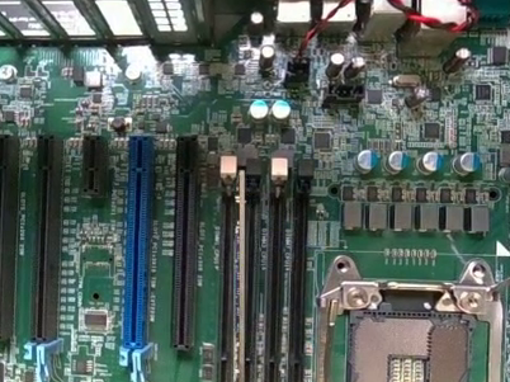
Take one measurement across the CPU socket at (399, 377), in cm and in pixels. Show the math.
Real size: about 7.7 cm
Endpoints: (316, 375), (501, 381)
Apparent size = sqrt((501 - 316)^2 + (381 - 375)^2) = 185 px
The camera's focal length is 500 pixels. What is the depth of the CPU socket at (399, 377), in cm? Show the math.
Depth = focal length * real size / apparent size = 500 * 7.7 / 185 = 20.8 cm
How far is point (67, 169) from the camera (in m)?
0.224
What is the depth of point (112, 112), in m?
0.223
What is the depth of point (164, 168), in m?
0.221
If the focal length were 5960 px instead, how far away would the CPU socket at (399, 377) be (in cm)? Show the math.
Depth = focal length * real size / apparent size = 5960 * 7.7 / 185 = 248.1 cm
